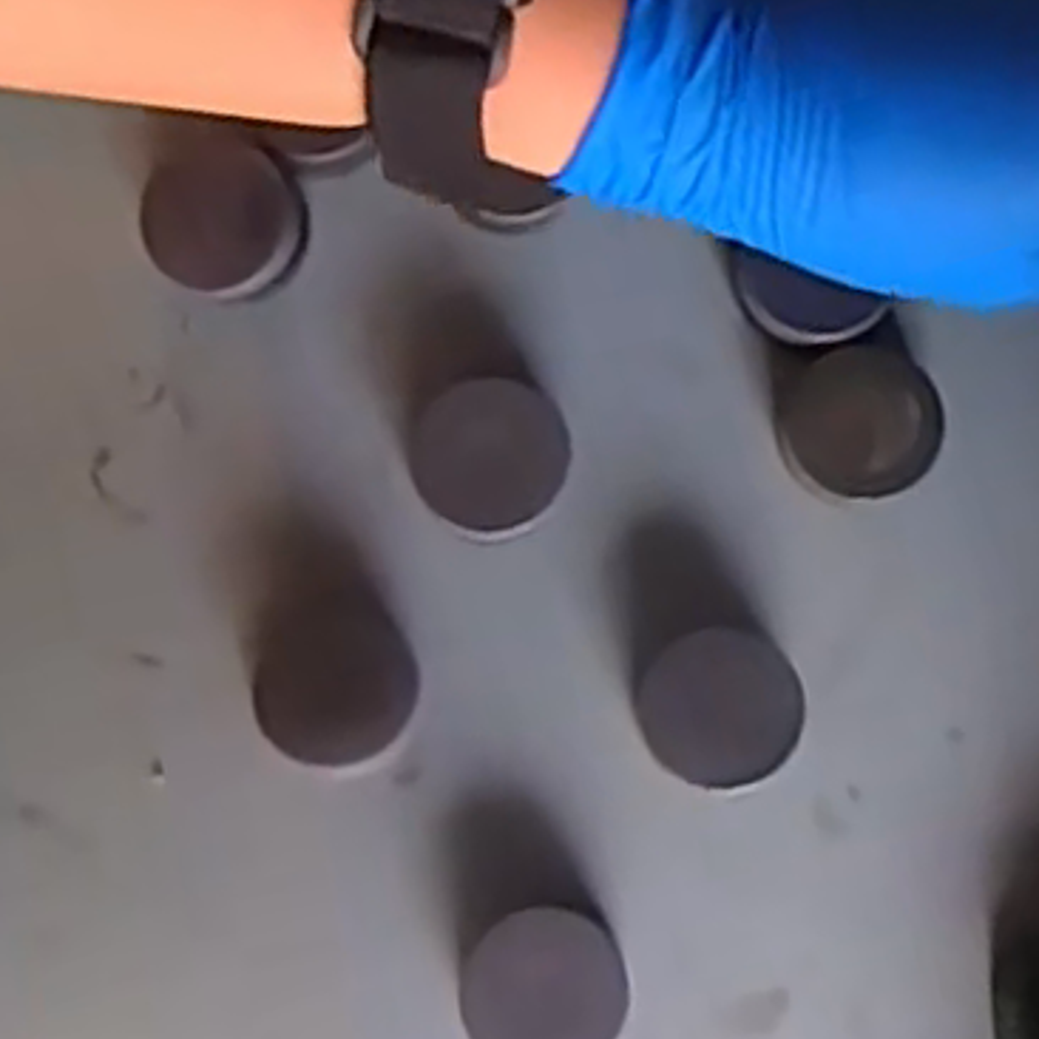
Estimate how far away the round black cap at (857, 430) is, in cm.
36.0
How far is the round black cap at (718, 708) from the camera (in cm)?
34.8
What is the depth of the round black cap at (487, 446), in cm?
35.7
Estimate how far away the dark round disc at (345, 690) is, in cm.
34.7
